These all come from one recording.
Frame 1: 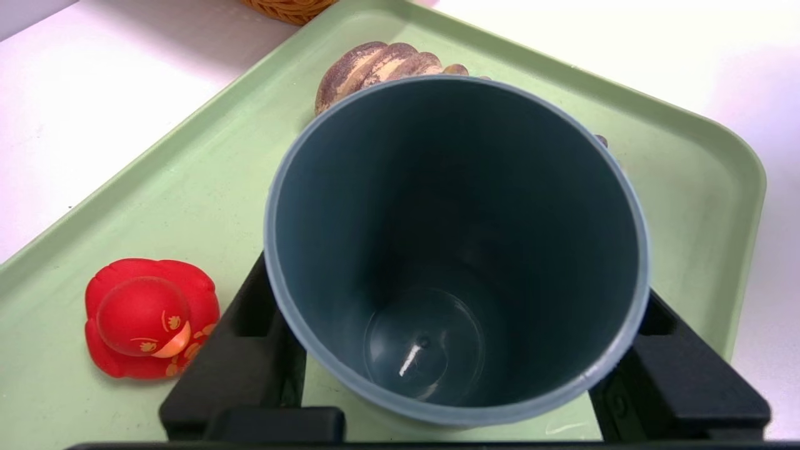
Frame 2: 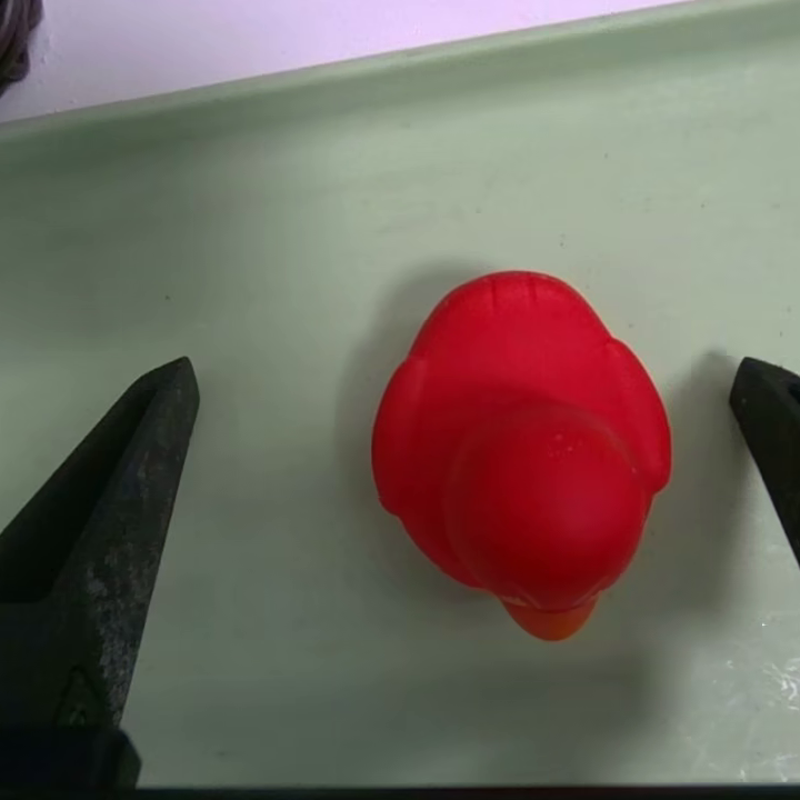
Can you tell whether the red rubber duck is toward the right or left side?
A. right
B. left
A. right
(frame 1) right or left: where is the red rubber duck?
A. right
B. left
B. left
